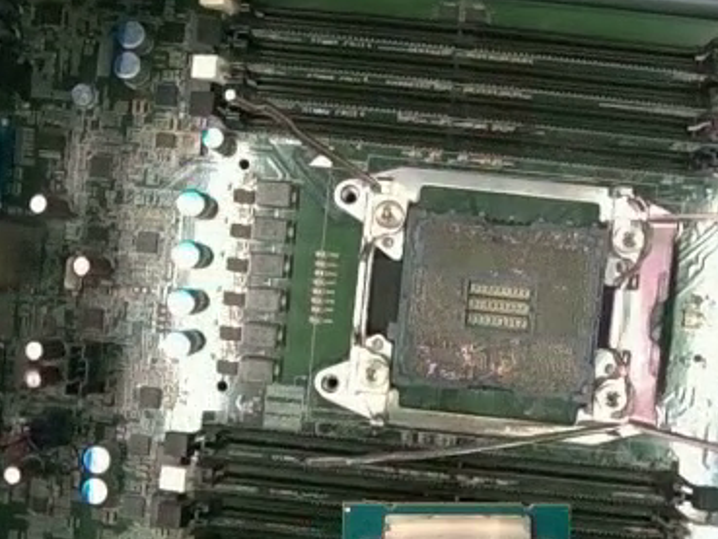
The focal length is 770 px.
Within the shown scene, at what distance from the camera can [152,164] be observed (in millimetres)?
237

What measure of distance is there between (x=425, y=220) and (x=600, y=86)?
0.212 feet

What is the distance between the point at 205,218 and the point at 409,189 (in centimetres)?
6.1

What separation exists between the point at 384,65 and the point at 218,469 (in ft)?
0.420

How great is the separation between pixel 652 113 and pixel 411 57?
73 millimetres

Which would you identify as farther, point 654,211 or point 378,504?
point 654,211

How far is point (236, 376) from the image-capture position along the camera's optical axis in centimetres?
23.2

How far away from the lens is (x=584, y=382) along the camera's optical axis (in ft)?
0.725

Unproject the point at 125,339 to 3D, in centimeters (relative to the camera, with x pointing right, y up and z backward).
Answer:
(-7.0, -2.1, -23.7)

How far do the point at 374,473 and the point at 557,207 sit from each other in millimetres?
96

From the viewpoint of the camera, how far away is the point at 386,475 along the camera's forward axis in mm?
228

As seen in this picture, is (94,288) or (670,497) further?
(94,288)

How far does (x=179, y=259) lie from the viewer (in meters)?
0.227

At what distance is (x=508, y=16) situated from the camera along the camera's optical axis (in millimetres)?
228

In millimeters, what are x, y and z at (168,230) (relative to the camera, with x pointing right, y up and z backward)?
(-57, 12, -236)

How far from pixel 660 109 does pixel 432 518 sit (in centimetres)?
14.4

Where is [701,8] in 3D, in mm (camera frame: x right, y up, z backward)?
(100, 76, -219)

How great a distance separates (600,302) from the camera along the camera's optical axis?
0.725 feet

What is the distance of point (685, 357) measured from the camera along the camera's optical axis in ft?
0.730

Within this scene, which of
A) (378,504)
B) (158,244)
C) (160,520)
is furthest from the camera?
(158,244)

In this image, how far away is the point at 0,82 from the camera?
225 millimetres

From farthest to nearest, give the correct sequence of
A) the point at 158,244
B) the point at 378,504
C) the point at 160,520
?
the point at 158,244, the point at 160,520, the point at 378,504

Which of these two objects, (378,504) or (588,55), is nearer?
(378,504)
